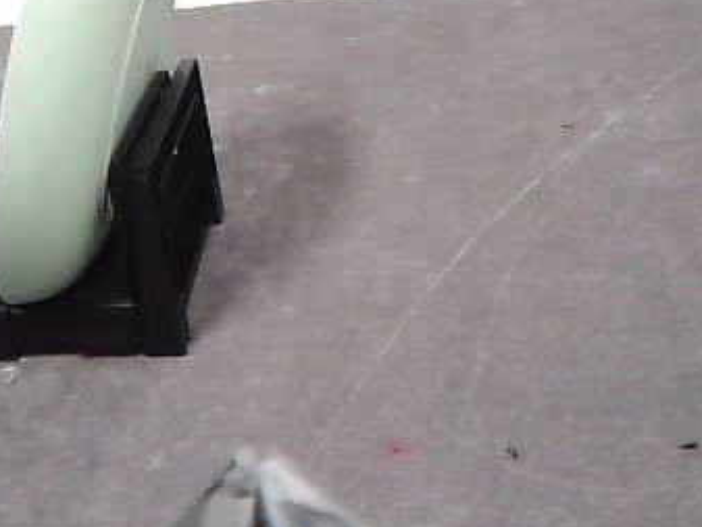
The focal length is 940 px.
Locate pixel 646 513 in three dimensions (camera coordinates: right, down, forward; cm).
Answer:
(8.5, 7.3, 28.0)

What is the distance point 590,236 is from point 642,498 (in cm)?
15.1

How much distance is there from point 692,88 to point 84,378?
364 millimetres

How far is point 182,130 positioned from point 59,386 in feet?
0.375

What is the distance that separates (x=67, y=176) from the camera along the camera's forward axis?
0.293 m

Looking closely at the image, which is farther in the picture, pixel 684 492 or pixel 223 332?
pixel 223 332

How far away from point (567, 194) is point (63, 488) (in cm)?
26.2

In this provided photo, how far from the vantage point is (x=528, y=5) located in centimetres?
67.8

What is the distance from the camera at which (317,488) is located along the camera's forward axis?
0.970ft

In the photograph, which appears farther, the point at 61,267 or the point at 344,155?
the point at 344,155

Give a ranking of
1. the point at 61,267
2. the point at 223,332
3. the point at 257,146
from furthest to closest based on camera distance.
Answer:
1. the point at 257,146
2. the point at 223,332
3. the point at 61,267

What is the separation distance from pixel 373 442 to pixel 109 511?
8.9 cm

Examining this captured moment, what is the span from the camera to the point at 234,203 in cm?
46.7

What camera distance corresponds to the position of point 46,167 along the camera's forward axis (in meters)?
0.283

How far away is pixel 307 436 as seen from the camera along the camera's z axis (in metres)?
0.317

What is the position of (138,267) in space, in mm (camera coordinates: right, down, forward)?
(-79, 1, 346)

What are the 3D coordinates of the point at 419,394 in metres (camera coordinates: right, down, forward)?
(0.024, 0.046, 0.332)

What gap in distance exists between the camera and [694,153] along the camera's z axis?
1.532 ft

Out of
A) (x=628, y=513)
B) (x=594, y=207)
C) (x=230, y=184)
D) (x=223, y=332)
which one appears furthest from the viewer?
(x=230, y=184)

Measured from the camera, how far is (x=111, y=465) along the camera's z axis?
31.1 centimetres

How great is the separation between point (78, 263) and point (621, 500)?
0.200 meters

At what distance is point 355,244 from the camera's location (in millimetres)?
423

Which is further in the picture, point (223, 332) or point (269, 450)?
point (223, 332)
